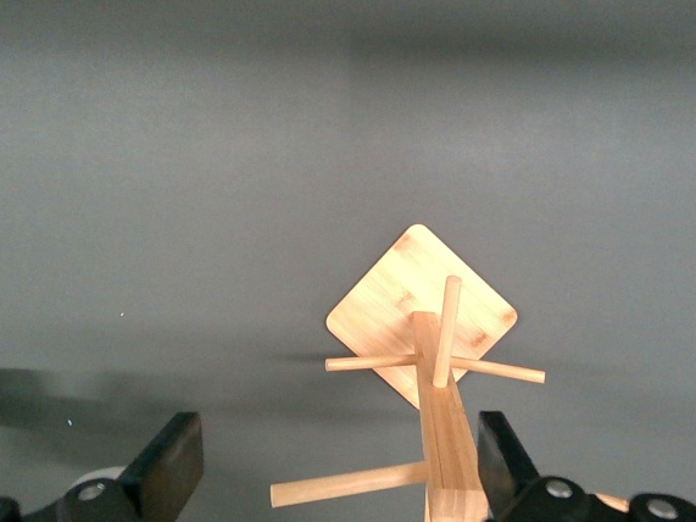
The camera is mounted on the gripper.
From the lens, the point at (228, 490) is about 59.6cm away.
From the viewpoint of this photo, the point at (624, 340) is 52.7cm away.
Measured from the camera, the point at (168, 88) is 54.3cm away.
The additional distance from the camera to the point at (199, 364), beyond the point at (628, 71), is 8.6cm.
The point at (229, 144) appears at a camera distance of 54.4cm.
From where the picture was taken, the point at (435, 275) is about 52.6cm away.
